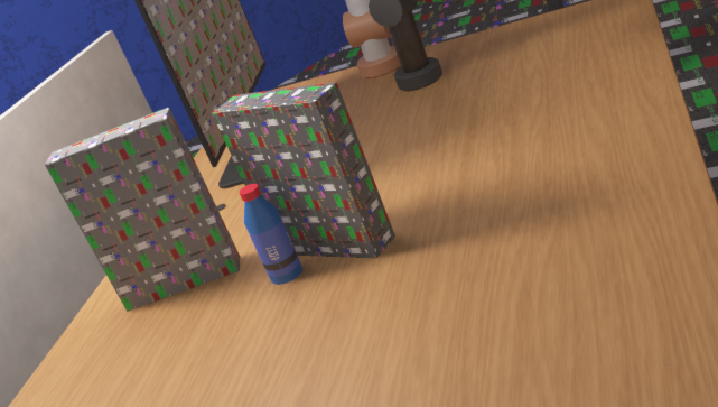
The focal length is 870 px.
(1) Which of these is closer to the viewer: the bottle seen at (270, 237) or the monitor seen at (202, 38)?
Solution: bottle
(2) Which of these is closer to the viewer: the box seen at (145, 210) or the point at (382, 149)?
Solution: box seen at (145, 210)
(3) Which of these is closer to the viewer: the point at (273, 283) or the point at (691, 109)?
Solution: point at (273, 283)
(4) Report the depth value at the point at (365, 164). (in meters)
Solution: 1.28
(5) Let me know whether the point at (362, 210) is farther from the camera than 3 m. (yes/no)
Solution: No.
